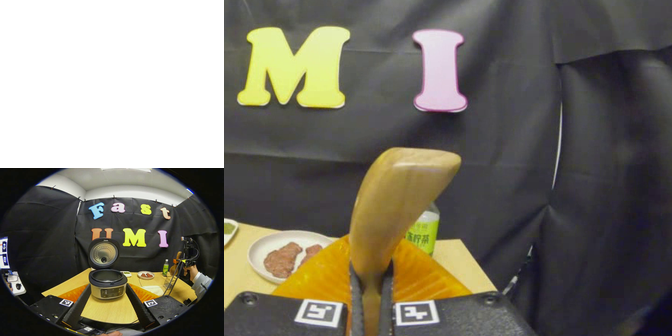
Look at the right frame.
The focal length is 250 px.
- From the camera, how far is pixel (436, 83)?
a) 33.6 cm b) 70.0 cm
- b
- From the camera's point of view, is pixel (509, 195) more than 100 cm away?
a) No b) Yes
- a
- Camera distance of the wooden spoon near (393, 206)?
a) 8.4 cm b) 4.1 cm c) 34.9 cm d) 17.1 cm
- a
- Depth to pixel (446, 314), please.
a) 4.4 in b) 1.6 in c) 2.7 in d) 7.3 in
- c
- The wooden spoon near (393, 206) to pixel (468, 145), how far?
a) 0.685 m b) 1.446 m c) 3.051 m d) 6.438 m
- a
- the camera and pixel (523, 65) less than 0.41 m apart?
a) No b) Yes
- a
